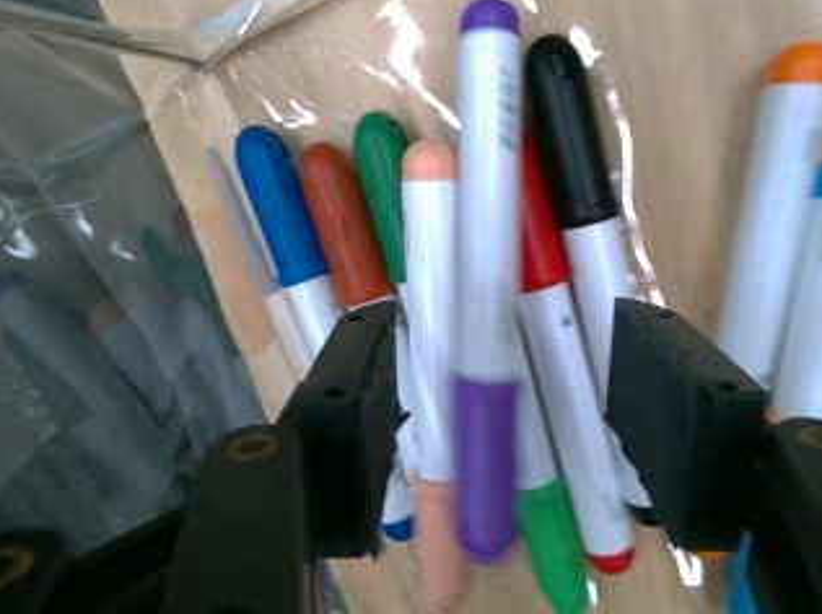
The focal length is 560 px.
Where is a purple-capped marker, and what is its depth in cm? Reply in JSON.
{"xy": [488, 335], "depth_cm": 13.2}
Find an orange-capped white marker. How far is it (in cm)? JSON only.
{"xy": [799, 84], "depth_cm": 12.6}
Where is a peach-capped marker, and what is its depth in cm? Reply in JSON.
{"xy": [429, 205], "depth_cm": 14.2}
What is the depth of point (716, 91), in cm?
14.1
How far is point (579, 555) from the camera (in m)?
0.17
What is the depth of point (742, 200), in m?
0.14
